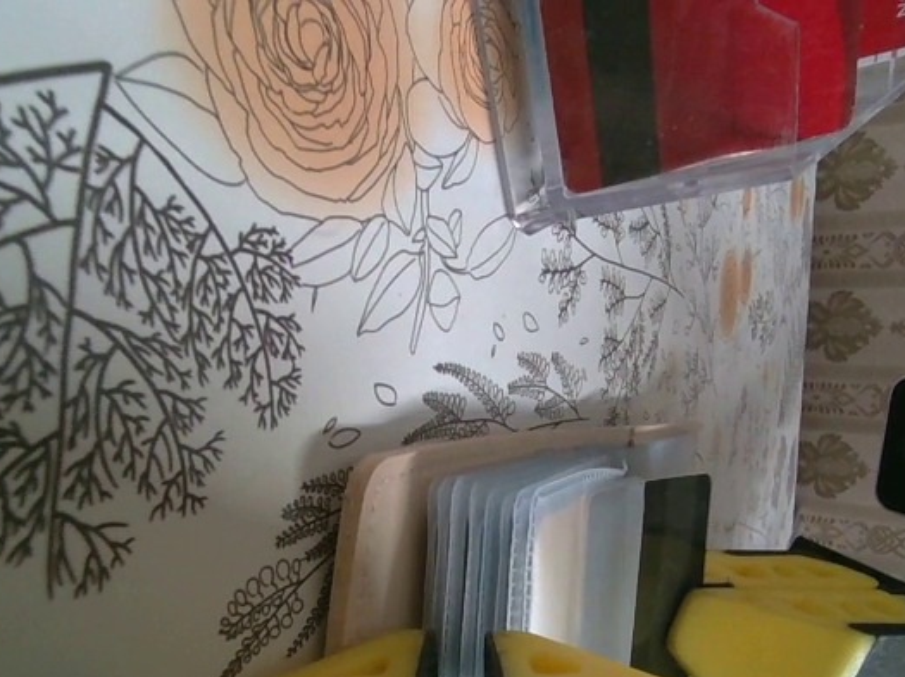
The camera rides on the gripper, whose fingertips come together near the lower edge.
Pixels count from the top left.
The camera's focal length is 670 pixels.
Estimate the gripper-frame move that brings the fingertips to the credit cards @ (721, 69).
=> 4.3 centimetres right; 7.5 centimetres up; 5.5 centimetres forward
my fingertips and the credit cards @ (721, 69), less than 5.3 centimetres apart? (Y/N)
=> N
